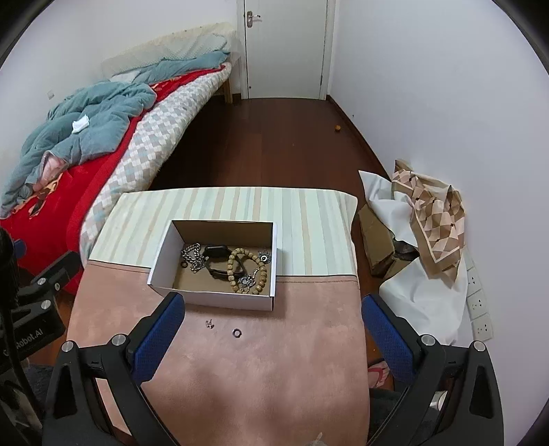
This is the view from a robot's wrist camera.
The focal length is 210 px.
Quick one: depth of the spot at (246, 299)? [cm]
approximately 26.7cm
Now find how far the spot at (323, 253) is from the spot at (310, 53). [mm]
approximately 2237mm
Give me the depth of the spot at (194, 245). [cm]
approximately 37.8cm
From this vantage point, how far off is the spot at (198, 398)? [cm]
approximately 21.7cm
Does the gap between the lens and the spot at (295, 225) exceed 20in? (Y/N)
N
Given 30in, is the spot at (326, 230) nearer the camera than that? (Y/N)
Y
